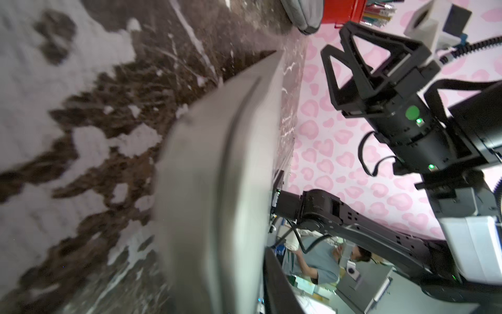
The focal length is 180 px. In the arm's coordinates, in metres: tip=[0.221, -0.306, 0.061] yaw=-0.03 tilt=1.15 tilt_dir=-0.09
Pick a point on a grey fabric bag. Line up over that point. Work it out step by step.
Grey fabric bag: at (306, 11)
Spot straight below the gripper: (167, 219)
Offset right in the picture: about 0.245 m
Offset up in the picture: about 0.130 m
Picture right, in the arm's axes = (cos(yaw), sin(yaw)) = (cos(-0.03), sin(-0.03)) = (1.000, -0.030)
Picture up, in the arm's axes = (-sin(yaw), cos(yaw)) = (0.030, 1.000)
Move = offset right * picture right + offset up * picture up = 0.245 * (1.000, -0.030) + 0.130 * (0.030, 1.000) = (0.249, 0.123) m
New position = tip + move = (0.221, -0.306) + (0.249, 0.123) = (0.470, -0.183) m
Length of the move = sqrt(0.249^2 + 0.123^2) = 0.278 m
Already lined up (within 0.02 m)? 0.278 >= 0.02, so no
